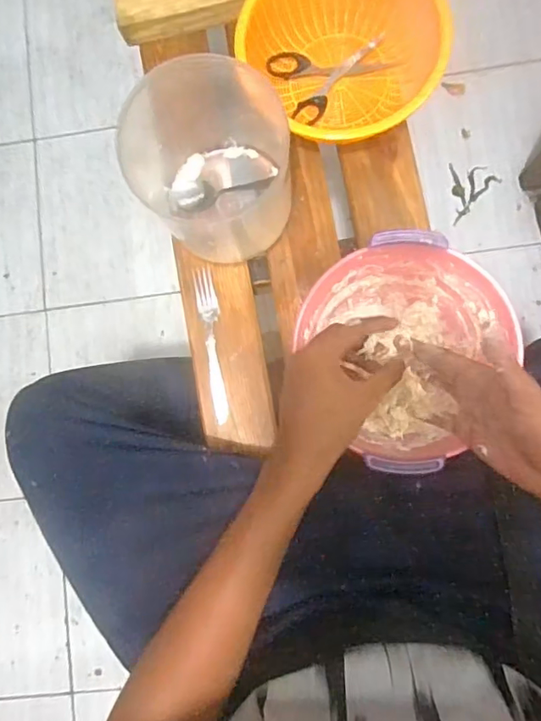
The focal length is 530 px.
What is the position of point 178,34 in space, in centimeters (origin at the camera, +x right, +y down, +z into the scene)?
(-11.2, -39.7, 64.1)

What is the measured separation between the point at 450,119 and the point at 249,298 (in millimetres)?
774

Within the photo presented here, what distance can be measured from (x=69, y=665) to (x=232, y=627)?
0.862 metres

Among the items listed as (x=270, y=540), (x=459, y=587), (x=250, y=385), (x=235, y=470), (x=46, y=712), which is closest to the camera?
(x=270, y=540)

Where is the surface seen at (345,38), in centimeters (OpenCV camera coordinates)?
(8.9, -38.3, 62.6)

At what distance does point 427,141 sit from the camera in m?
1.101

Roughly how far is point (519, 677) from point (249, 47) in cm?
63.3

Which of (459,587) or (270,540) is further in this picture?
(459,587)

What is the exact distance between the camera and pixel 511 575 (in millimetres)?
448

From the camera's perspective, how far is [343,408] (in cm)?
42.0

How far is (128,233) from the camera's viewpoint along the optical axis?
1.130 meters

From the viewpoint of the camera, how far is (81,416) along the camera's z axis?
539mm

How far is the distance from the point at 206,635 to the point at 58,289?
0.935 m

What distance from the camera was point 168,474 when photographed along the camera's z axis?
0.519 metres

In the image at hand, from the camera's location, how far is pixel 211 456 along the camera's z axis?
20.82 inches

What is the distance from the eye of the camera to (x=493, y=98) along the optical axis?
111.3cm

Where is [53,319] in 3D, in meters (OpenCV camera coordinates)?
(-0.472, -0.089, 1.146)

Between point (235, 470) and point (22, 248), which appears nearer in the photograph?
point (235, 470)

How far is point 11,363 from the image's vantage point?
1.138 metres

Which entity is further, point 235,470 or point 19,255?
point 19,255

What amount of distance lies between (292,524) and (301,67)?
1.682 feet

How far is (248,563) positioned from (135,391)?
0.299 metres

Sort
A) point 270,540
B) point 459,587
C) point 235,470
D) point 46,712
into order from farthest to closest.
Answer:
point 46,712
point 235,470
point 459,587
point 270,540
